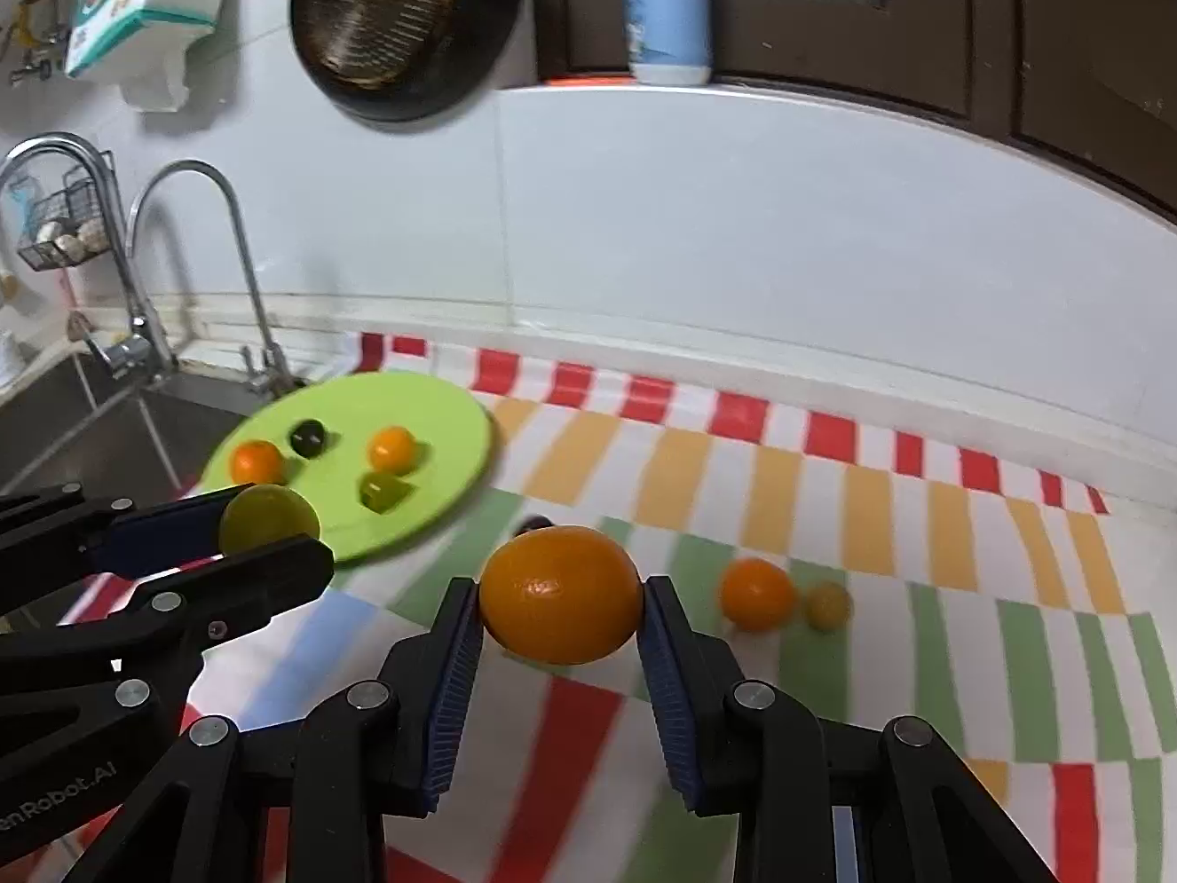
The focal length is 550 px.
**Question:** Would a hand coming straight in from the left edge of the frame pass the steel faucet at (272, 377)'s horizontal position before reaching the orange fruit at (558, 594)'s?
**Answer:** yes

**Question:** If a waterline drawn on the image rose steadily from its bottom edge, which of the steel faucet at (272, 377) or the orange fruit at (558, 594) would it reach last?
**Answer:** the steel faucet

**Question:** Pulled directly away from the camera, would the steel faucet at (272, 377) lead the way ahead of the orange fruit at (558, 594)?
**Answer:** yes

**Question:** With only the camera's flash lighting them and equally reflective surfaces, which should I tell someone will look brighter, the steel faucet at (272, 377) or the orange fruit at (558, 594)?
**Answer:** the orange fruit

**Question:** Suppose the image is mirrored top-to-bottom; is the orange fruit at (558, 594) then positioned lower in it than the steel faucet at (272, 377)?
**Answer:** no

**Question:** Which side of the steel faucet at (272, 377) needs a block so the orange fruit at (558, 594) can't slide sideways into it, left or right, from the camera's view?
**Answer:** right

